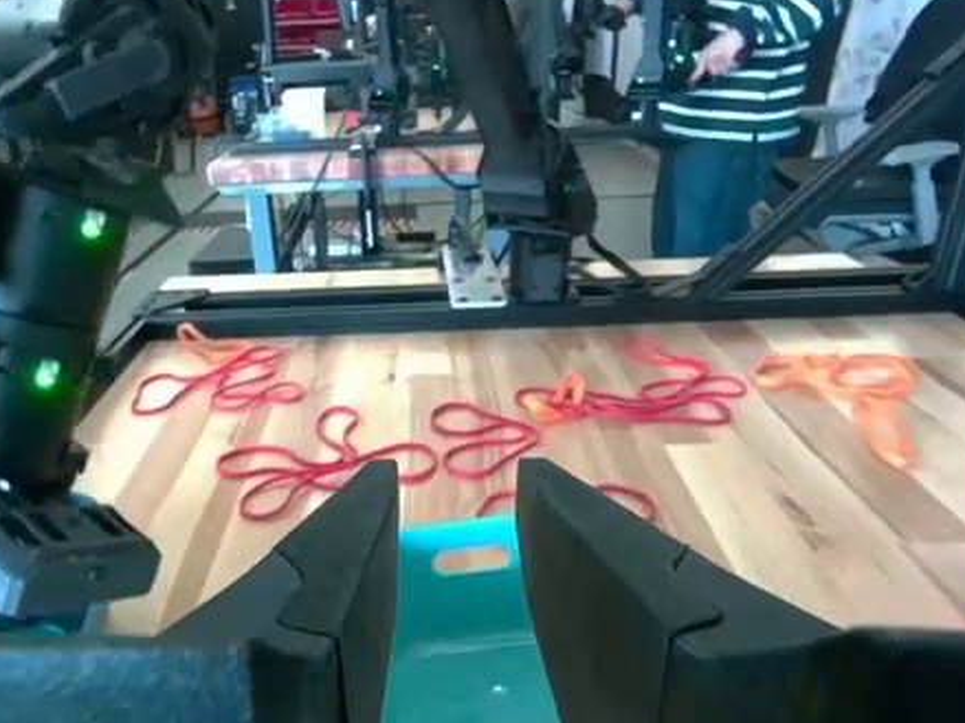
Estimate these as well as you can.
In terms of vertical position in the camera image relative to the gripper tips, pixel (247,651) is further down.
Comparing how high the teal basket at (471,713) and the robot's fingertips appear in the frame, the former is lower.
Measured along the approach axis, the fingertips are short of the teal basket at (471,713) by 12.1 cm.
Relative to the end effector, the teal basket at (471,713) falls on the right.
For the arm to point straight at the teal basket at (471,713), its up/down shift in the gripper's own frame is 16.8 cm down.
